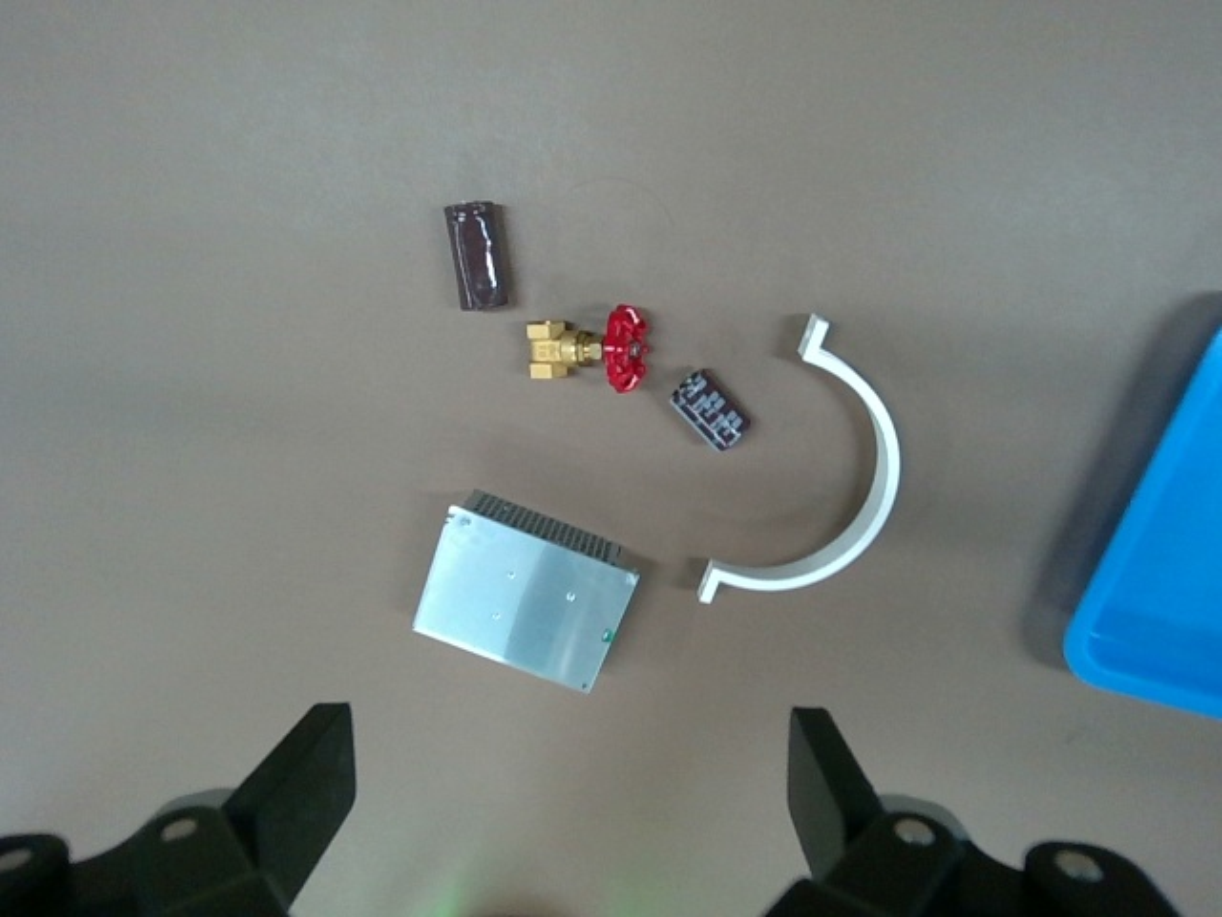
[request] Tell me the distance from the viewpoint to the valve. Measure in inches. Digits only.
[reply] 18
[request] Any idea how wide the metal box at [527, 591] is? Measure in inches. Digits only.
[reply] 5
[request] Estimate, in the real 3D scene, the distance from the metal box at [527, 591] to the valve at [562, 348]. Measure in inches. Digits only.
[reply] 6
